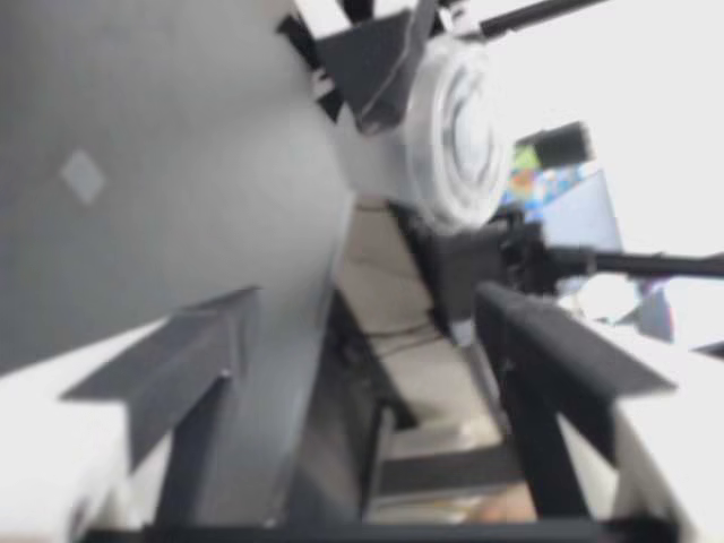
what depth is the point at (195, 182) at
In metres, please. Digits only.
0.381
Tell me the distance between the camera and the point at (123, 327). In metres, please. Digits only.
0.305
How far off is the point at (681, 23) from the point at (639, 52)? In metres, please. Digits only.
0.092
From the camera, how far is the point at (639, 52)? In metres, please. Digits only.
1.459
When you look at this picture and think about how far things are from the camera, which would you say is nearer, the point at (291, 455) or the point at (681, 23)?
point at (291, 455)
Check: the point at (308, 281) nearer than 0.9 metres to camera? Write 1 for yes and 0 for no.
1
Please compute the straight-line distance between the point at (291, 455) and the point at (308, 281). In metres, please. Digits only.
0.121
